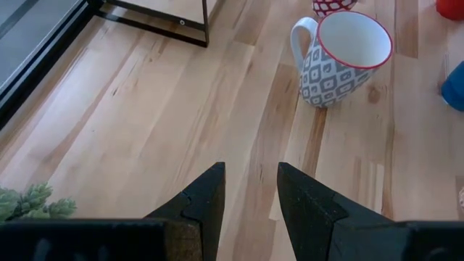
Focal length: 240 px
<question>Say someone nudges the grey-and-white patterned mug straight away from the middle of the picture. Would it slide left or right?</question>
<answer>right</answer>
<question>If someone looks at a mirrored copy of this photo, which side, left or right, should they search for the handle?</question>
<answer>left</answer>
